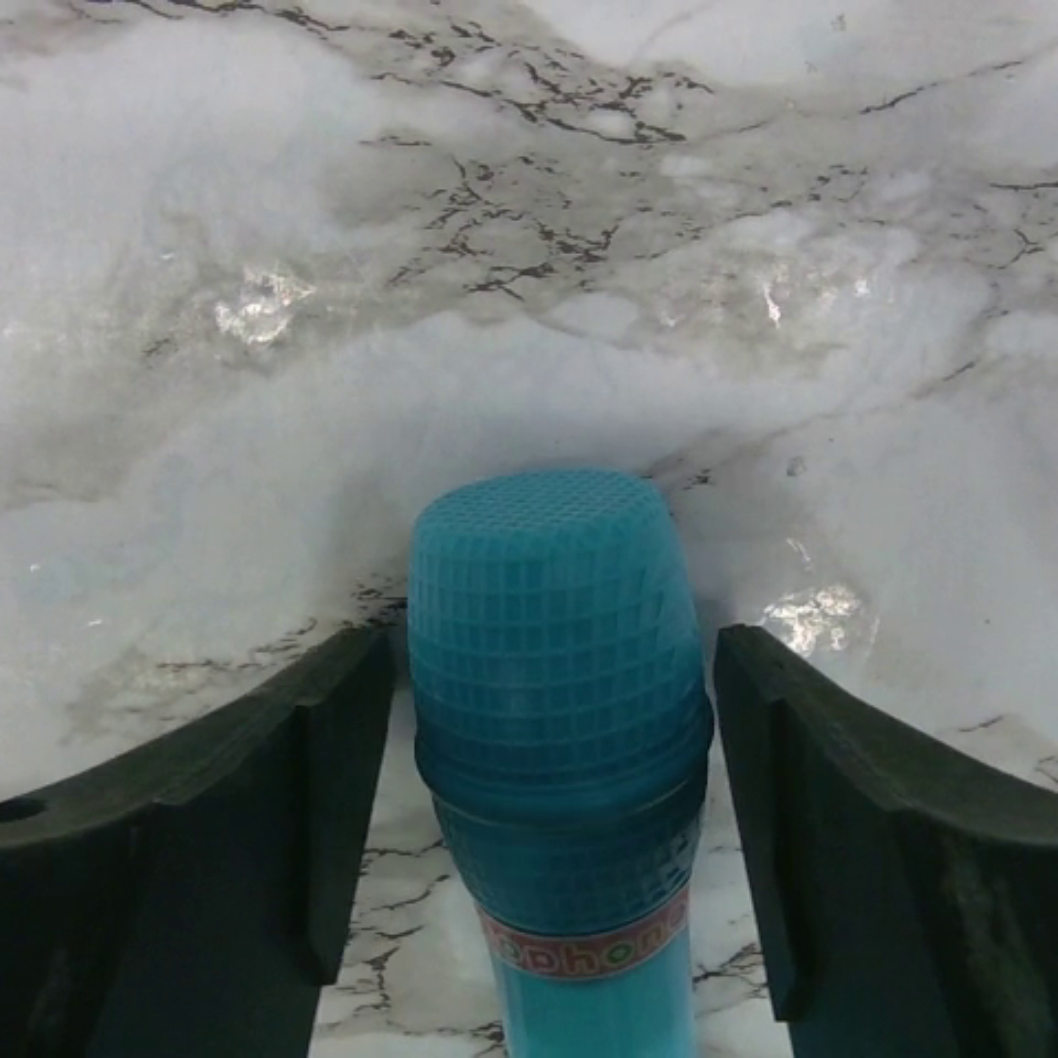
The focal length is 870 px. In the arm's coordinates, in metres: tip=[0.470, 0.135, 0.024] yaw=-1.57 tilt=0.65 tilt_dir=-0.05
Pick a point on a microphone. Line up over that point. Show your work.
Microphone: pixel (565, 728)
Going straight down, the gripper lands at: (552, 648)
Gap right in the picture ≈ 0.002 m
Gap up in the picture ≈ 0.000 m
Picture right, in the arm's axes = (cos(yaw), sin(yaw)) = (cos(-1.57), sin(-1.57)) = (0.001, -1.000)
Picture up, in the arm's axes = (-sin(yaw), cos(yaw)) = (1.000, 0.001)
Move = gap right × picture right + gap up × picture up = 0.002 × (0.001, -1.000) + 0.000 × (1.000, 0.001) = (0.000, -0.002) m
Goal = tip + move = (0.470, 0.135) + (0.000, -0.002) = (0.470, 0.133) m
Length of the move = √(0.000² + (-0.002)²) = 0.002 m
Lined up before the move (within 0.02 m)? 0.002 < 0.02, so yes
